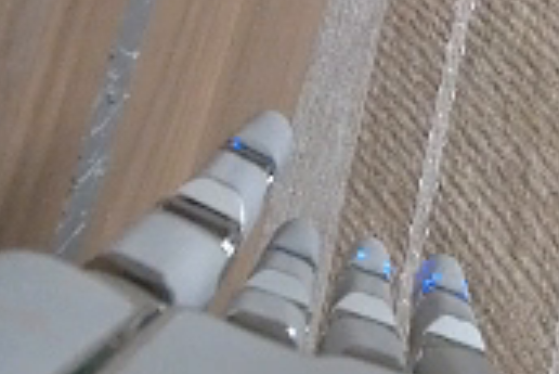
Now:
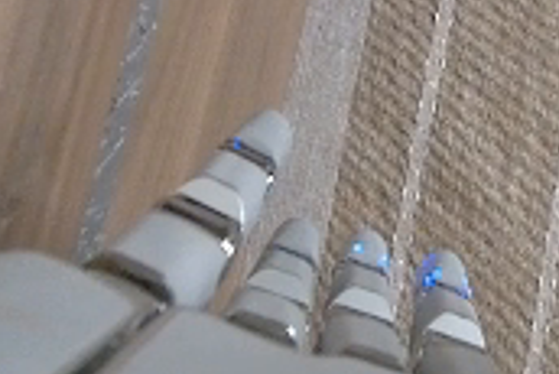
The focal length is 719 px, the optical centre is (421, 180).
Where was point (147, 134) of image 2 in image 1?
[116, 216]
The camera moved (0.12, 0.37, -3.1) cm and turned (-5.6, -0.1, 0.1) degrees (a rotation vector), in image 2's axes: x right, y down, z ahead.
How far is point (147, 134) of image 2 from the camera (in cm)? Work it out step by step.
Match in image 1: (116, 216)
Lens distortion: small
Without the rotation = (116, 216) rotated by (5.6, 0.1, -0.1) degrees = (118, 146)
Disparity in x = 118 - 147 = -29 px
Pixels from centre = 118 - 421 = -303 px
Depth = (focal length × move right - pixels from centre × move ahead) / disparity = (719 × 0.12 - (-303) × (-3.1)) / (-29) = (86.28 - 939.3) / (-29) = -853.02 / (-29) = 29.4 cm
